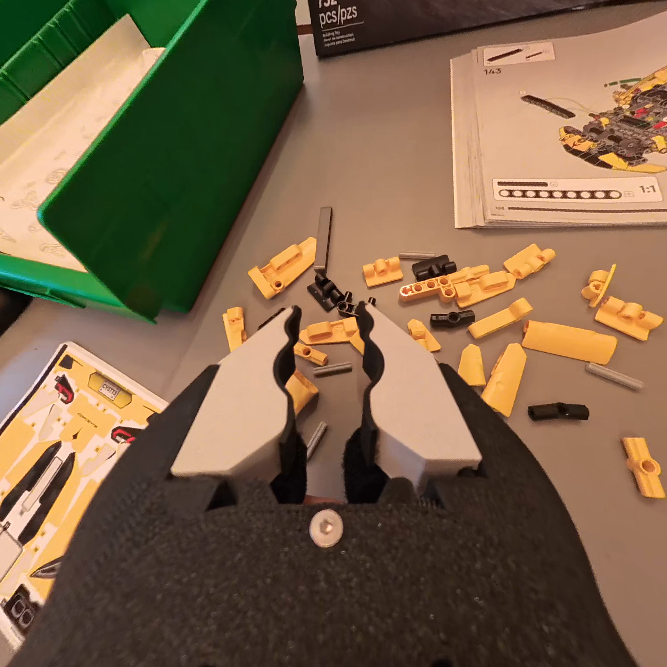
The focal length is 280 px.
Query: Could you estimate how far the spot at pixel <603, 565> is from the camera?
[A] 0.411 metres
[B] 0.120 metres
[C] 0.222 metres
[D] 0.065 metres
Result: B
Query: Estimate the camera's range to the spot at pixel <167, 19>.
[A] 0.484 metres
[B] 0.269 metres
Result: B
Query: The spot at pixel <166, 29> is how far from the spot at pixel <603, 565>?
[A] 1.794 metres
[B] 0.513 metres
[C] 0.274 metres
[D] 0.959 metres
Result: B
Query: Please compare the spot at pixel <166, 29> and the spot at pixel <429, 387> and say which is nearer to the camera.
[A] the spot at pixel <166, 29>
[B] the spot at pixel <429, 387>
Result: B
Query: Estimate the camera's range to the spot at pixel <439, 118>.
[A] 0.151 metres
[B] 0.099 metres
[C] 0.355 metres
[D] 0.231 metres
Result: D
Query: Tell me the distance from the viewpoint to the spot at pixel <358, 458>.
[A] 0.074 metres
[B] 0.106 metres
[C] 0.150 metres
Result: C
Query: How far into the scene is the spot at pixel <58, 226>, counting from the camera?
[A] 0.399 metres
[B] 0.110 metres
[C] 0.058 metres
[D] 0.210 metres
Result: B
